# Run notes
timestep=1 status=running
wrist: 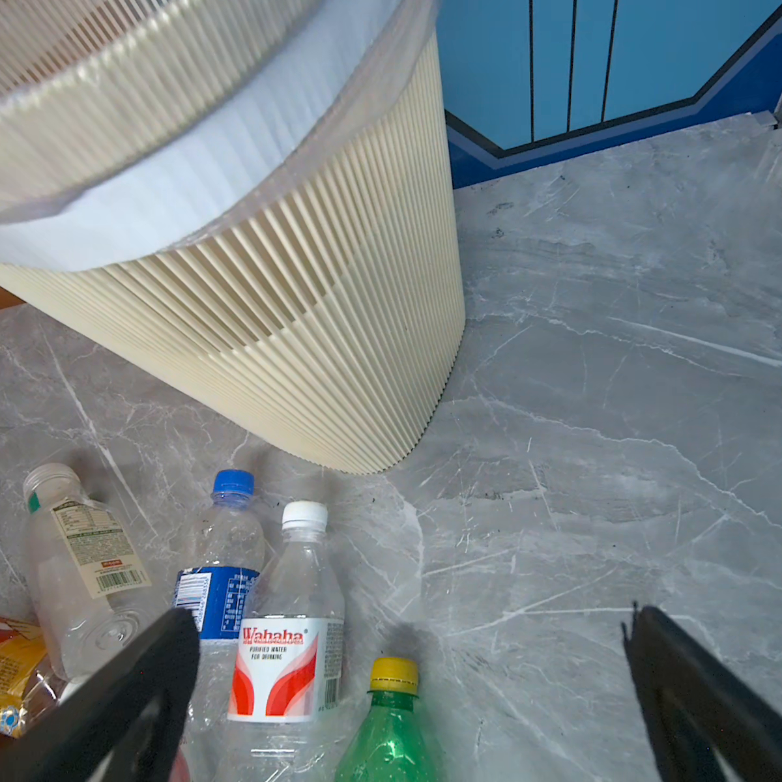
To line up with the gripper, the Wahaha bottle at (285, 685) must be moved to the right in this image.
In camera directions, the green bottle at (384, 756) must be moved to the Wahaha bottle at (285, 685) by 58 millimetres left, 29 millimetres up and 12 millimetres forward.
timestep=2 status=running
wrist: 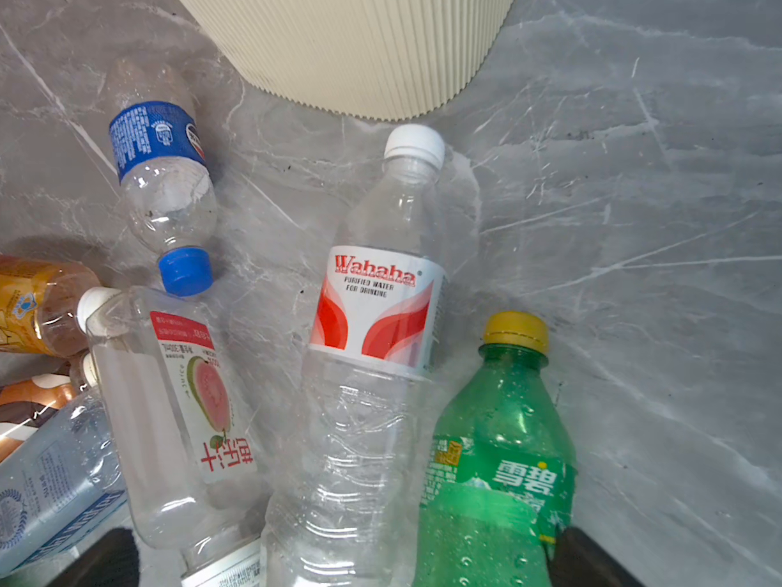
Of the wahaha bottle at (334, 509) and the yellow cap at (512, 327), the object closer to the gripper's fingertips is the wahaha bottle.
